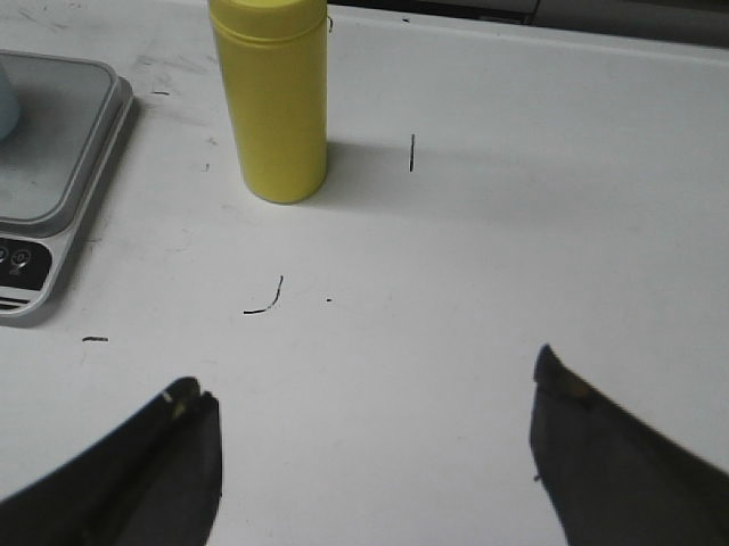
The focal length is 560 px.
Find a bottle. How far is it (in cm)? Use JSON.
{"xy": [271, 40], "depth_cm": 28.3}
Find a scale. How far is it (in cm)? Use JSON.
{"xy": [57, 154], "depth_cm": 37.4}
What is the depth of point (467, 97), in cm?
47.9
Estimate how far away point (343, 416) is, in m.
0.337
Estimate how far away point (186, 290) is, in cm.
37.2
